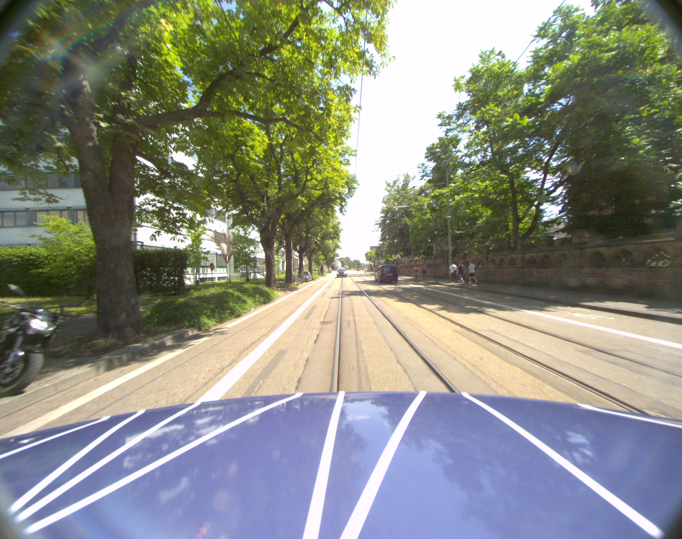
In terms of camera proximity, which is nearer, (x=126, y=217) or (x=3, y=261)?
(x=126, y=217)

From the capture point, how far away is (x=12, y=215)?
2012 centimetres

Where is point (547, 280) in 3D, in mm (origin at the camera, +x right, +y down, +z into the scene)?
(10916, 451, 12714)

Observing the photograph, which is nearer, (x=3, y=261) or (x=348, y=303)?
(x=348, y=303)

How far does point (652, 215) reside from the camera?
559 inches

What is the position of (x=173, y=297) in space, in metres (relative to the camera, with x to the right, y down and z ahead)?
(-10.15, 1.49, 14.42)

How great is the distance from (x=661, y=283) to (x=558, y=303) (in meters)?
2.76

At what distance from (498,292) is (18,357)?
1747 cm

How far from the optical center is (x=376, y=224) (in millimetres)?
68556

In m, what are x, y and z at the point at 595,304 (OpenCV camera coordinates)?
(9.34, 1.20, 8.85)

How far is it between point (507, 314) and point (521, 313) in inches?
20.8

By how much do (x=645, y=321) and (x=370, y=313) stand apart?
772 cm

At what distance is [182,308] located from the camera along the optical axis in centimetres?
741

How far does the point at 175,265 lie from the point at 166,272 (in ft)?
2.21

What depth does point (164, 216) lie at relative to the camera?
25.2 ft

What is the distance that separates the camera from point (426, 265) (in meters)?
31.6

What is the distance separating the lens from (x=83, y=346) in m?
5.60

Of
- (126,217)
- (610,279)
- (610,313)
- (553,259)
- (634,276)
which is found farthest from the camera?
(553,259)

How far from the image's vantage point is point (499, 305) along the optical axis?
10.3m

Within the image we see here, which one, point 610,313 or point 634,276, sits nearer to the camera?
point 610,313

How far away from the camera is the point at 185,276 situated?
14680 millimetres

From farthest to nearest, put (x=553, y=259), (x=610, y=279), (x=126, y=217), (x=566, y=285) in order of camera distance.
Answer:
(x=553, y=259)
(x=566, y=285)
(x=610, y=279)
(x=126, y=217)

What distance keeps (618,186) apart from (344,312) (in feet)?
72.5
